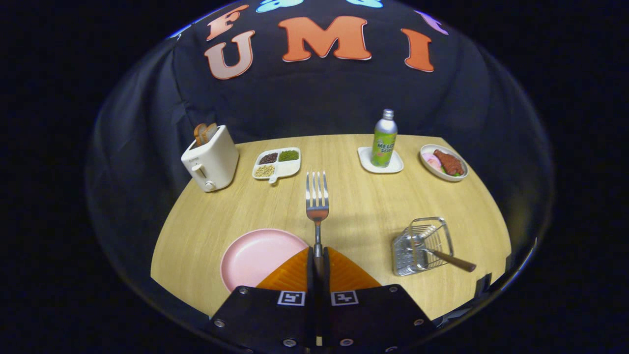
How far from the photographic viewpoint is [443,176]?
0.384m

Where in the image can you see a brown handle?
(449, 259)

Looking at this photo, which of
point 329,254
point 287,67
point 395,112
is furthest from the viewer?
point 395,112

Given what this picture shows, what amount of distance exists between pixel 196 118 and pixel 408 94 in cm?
112.9

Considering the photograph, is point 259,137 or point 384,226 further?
point 259,137

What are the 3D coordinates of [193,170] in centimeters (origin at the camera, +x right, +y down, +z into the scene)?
(-35.8, -4.3, 35.9)

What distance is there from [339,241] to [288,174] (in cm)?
26.2

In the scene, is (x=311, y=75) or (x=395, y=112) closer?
(x=311, y=75)

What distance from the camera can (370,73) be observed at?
46.9 centimetres

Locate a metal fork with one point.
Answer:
[317,196]

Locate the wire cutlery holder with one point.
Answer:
[422, 246]

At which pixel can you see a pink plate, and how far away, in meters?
[255, 255], 0.290 meters

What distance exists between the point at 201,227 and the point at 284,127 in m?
0.623

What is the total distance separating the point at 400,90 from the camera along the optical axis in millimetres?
505

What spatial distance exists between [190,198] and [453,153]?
3.249 ft

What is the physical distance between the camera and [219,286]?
0.759 feet

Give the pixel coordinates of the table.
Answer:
[358, 211]

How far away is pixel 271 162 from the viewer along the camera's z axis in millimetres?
520

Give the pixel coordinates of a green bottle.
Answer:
(384, 140)

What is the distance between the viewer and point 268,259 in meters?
0.286

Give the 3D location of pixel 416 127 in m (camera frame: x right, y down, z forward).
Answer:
(0.477, -0.316, 0.637)

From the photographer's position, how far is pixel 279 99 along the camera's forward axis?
612mm

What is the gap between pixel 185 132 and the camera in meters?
0.666
